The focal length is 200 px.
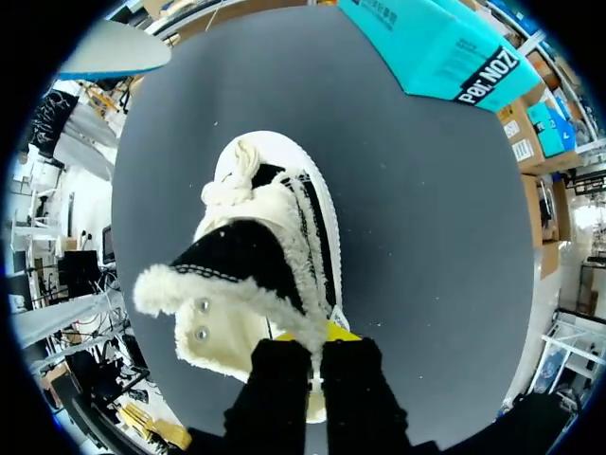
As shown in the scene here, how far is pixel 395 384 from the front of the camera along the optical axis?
18.7 cm

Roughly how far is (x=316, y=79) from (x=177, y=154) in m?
0.202

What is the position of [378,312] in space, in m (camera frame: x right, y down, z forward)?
(0.064, 0.071, 0.188)

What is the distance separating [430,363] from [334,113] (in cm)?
32.3

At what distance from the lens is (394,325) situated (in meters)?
0.188

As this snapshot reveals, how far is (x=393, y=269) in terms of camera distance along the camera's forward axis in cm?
18.8

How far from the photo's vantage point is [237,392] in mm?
187

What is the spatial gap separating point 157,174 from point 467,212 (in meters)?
0.397

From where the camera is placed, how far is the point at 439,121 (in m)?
0.190

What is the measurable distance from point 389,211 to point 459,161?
5.19 inches

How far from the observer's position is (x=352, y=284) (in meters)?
0.188

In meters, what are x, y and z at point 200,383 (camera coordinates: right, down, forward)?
(-0.158, 0.193, 0.188)

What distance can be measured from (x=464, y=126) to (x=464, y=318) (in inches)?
10.51

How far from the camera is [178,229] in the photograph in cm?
19.0

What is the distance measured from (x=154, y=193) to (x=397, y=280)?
309mm

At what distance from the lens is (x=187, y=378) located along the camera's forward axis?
0.188 meters

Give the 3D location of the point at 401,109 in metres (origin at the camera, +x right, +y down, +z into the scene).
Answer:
(0.108, -0.165, 0.190)

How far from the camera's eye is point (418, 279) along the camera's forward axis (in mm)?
188
